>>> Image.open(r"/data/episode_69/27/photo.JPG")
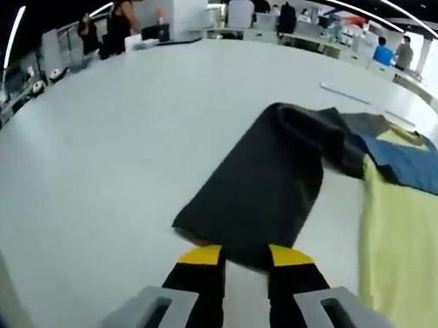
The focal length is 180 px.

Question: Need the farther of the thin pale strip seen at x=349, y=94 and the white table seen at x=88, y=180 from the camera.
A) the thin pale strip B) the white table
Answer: A) the thin pale strip

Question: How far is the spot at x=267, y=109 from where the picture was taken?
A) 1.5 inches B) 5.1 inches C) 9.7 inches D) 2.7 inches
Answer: C) 9.7 inches

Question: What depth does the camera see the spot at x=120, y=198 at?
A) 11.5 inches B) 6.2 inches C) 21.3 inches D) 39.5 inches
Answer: B) 6.2 inches

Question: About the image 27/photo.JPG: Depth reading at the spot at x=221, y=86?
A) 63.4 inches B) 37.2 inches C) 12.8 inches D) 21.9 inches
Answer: C) 12.8 inches

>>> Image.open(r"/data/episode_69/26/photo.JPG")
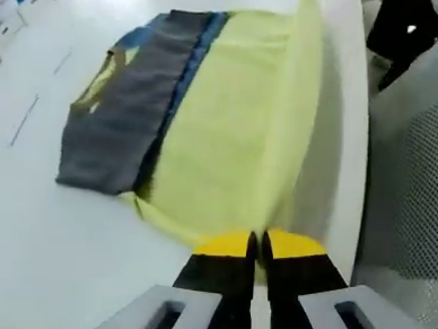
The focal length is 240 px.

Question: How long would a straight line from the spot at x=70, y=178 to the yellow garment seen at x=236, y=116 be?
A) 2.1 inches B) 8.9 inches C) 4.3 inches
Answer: B) 8.9 inches

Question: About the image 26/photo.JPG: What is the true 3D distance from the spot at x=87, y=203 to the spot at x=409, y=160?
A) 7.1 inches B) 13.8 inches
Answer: B) 13.8 inches

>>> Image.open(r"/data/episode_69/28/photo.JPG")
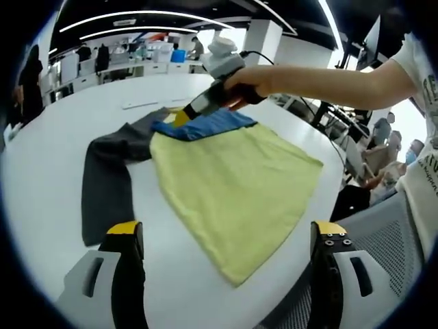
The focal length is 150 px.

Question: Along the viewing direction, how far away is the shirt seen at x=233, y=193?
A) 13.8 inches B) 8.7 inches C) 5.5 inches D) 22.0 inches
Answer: B) 8.7 inches

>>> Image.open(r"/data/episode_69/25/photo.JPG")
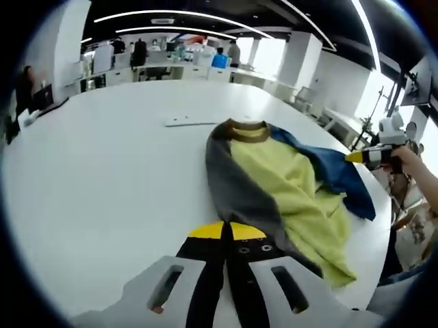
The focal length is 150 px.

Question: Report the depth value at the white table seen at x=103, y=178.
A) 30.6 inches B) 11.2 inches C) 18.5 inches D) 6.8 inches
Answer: D) 6.8 inches

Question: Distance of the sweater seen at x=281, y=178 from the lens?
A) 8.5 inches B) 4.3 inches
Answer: A) 8.5 inches

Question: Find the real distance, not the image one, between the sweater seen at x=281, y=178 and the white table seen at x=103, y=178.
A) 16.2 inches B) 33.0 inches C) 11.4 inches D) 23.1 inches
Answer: C) 11.4 inches

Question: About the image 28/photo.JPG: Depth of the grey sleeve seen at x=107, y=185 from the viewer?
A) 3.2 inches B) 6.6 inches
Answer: B) 6.6 inches

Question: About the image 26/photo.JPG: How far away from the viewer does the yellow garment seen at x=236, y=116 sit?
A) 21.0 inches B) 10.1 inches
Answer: B) 10.1 inches

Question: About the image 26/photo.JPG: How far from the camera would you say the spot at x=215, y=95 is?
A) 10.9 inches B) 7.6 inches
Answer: A) 10.9 inches

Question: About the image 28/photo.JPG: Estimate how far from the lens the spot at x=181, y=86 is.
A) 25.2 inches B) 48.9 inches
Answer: A) 25.2 inches

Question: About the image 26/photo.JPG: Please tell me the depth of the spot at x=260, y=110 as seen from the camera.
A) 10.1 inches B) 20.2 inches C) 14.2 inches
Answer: A) 10.1 inches

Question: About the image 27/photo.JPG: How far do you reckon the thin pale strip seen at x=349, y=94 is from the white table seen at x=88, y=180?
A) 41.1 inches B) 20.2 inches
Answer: B) 20.2 inches

